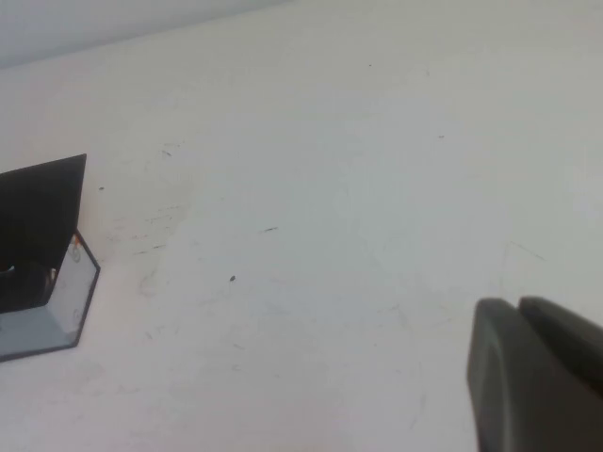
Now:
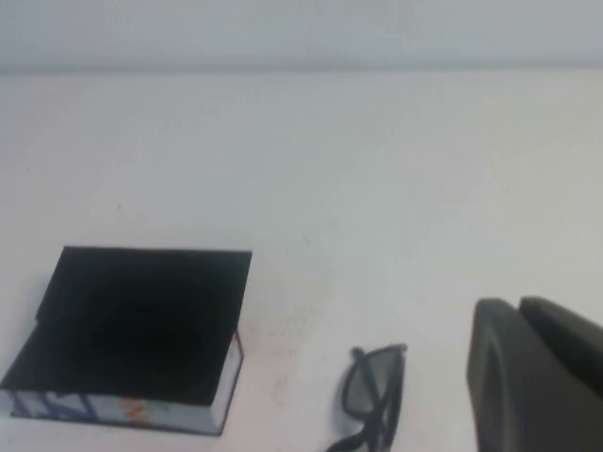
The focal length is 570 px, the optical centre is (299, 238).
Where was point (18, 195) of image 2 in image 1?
out of view
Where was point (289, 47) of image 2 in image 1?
out of view
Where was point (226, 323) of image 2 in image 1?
[64, 219]
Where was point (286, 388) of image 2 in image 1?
[153, 281]
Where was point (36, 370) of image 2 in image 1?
out of view
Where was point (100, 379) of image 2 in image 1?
out of view
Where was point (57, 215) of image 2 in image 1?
out of view
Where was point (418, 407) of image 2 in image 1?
[301, 258]
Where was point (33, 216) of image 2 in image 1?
out of view
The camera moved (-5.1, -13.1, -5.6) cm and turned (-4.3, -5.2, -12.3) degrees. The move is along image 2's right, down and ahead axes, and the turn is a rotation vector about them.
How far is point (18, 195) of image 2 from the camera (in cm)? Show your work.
Match in image 1: out of view, so can't triangulate
Depth: about 64.2 cm
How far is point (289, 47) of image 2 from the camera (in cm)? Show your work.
Match in image 1: out of view, so can't triangulate
Depth: about 70.8 cm
